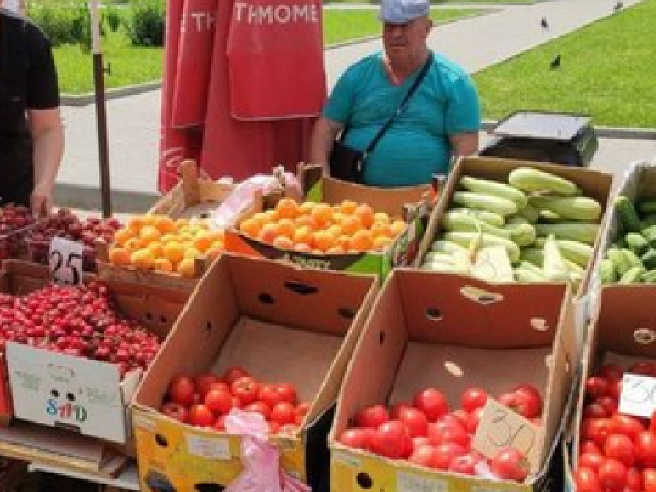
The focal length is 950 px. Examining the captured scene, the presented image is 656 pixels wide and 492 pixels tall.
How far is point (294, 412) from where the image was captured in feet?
9.30

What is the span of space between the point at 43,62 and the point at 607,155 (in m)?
6.50

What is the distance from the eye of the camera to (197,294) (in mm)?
3094

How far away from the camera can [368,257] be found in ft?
10.6

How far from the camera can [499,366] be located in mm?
3190

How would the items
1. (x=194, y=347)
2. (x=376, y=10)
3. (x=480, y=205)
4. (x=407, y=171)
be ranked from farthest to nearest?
1. (x=376, y=10)
2. (x=407, y=171)
3. (x=480, y=205)
4. (x=194, y=347)

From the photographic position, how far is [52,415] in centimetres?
294

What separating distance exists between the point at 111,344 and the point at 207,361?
369 mm

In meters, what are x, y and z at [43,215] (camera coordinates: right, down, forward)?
(-1.23, -0.13, 4.02)

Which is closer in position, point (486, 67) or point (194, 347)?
point (194, 347)

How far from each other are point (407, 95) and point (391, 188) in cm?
49

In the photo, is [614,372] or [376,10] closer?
[614,372]

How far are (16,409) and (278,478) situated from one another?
38.7 inches

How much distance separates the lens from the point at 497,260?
344 cm

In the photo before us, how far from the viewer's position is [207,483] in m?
2.70

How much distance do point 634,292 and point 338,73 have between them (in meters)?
11.5

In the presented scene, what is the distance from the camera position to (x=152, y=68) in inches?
586

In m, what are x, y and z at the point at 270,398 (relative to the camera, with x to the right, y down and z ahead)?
(-0.18, 0.47, 2.91)

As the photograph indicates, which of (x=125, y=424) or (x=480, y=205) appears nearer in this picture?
(x=125, y=424)

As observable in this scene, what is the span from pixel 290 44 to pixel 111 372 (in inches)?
84.7

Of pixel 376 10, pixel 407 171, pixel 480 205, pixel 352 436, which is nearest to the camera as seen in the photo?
pixel 352 436

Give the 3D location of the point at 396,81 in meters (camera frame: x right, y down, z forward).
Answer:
(0.32, -0.78, 4.64)

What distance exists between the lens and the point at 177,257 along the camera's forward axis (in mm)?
3376
